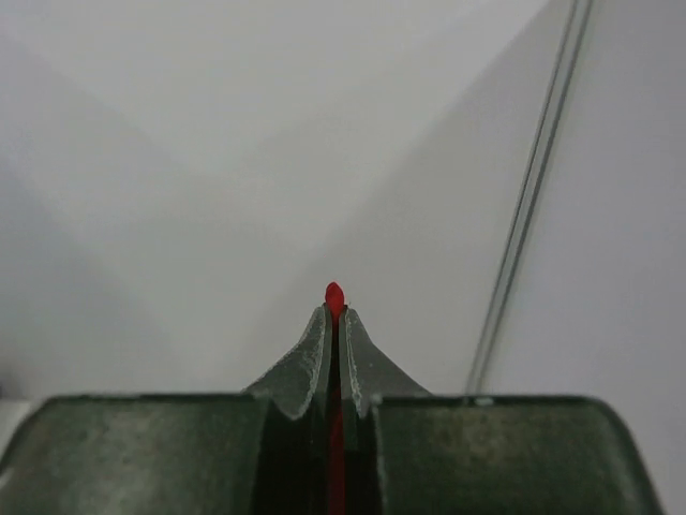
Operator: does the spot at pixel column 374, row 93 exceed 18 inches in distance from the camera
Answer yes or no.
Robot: Yes
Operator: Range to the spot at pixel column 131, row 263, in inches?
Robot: 30.0
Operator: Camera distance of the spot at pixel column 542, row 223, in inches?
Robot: 26.6
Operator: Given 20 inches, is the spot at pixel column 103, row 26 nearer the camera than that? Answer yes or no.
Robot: No
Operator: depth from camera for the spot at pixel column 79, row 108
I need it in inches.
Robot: 26.0
